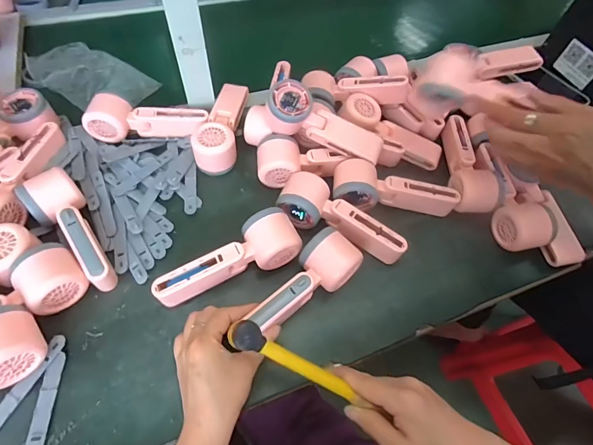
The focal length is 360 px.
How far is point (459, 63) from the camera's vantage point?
0.41 meters

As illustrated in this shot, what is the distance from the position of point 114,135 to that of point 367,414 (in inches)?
18.42

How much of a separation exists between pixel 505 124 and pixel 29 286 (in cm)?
53.1

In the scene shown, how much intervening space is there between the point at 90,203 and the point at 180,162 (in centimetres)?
12.5

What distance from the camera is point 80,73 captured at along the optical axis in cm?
55.2

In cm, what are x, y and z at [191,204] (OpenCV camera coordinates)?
(-13.9, -2.5, 48.0)

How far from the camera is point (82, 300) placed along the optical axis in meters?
0.42

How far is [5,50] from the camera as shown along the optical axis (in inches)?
23.45

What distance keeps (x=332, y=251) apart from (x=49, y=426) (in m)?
0.32

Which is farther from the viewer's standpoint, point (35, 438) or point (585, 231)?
point (585, 231)

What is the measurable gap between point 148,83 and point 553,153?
57.9 cm

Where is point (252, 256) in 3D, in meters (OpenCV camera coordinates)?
(-0.051, 0.038, 0.426)

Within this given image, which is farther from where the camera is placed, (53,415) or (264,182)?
(264,182)

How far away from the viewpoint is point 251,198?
1.626 feet

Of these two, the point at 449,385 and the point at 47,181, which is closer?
the point at 47,181

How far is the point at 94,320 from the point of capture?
40.8 centimetres

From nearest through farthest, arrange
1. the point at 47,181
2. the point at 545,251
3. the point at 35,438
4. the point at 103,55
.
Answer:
the point at 35,438 < the point at 47,181 < the point at 545,251 < the point at 103,55

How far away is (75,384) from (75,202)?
202mm

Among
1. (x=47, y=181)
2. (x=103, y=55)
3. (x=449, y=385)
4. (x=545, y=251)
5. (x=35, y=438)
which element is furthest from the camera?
(x=449, y=385)

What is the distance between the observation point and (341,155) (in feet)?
1.62

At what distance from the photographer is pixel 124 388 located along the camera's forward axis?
38.0 centimetres

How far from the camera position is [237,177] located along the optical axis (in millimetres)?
518

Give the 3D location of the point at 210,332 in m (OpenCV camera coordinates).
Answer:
(-0.082, 0.102, 0.356)
